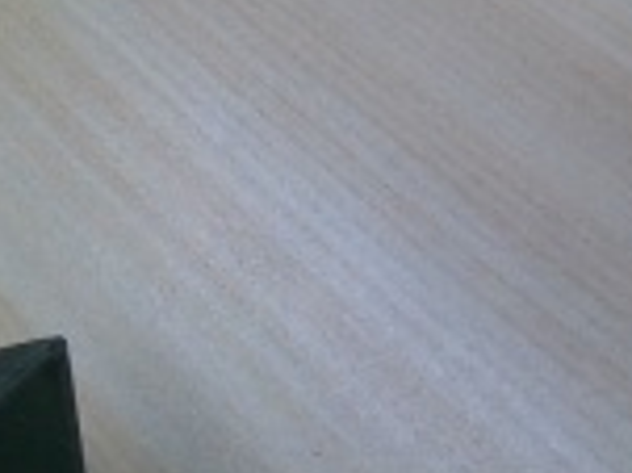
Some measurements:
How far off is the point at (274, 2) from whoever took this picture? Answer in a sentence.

The range from the camera to the point at (274, 2) is 17.4 cm.

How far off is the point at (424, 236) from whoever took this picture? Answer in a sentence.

The range from the camera to the point at (424, 236) is 14.2 cm.

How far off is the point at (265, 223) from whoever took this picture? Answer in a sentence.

The range from the camera to the point at (265, 223) is 14.7 cm.

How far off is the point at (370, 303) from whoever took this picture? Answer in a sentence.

The range from the camera to the point at (370, 303) is 13.7 cm.

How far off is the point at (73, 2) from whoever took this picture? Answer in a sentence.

The range from the camera to the point at (73, 2) is 18.0 cm.

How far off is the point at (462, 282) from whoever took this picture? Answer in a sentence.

The range from the camera to the point at (462, 282) is 13.7 cm.

